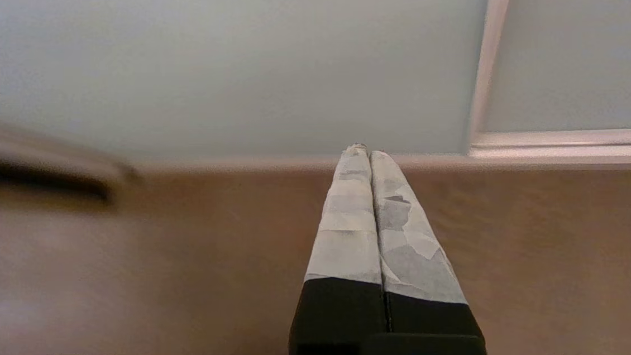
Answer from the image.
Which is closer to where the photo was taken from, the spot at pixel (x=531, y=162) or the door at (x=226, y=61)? The door at (x=226, y=61)
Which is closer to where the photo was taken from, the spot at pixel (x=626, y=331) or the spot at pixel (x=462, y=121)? The spot at pixel (x=462, y=121)
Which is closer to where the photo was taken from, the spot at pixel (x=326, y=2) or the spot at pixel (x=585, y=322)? The spot at pixel (x=326, y=2)
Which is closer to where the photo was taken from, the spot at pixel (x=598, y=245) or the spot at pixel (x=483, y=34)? The spot at pixel (x=483, y=34)
